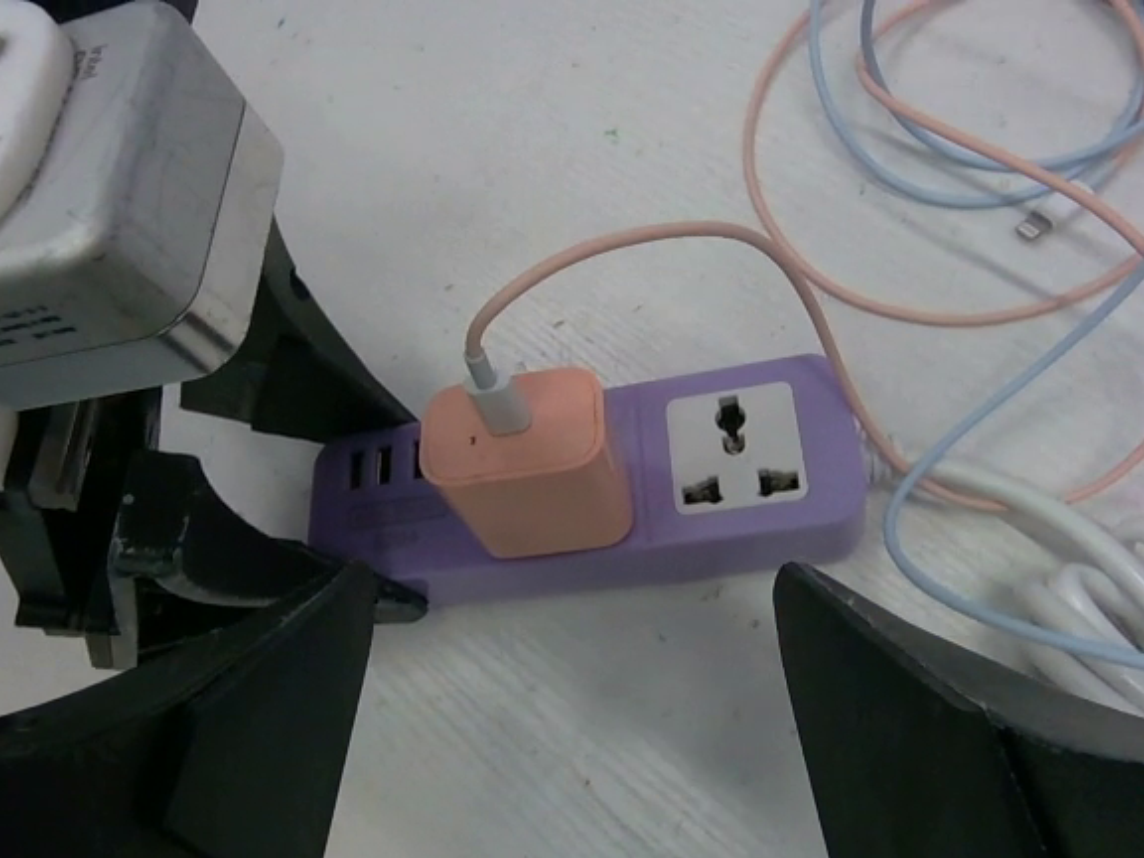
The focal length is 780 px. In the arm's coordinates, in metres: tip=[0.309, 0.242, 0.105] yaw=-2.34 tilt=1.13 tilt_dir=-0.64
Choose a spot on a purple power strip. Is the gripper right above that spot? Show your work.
Purple power strip: at (376, 517)
Spot straight below the gripper: (658, 618)
Error right in the picture ≈ -0.075 m
Error up in the picture ≈ 0.027 m
Picture right, in the arm's axes = (cos(yaw), sin(yaw)) = (cos(-2.34), sin(-2.34)) = (-0.696, -0.718)
Picture up, in the arm's axes = (-sin(yaw), cos(yaw)) = (0.718, -0.696)
Move = error right × picture right + error up × picture up = -0.075 × (-0.696, -0.718) + 0.027 × (0.718, -0.696) = (0.072, 0.035) m
Goal = tip + move = (0.309, 0.242) + (0.072, 0.035) = (0.381, 0.277) m
Distance to move = √(0.072² + 0.035²) = 0.080 m
Lined up (within 0.02 m)? 0.080 ≥ 0.02, so no
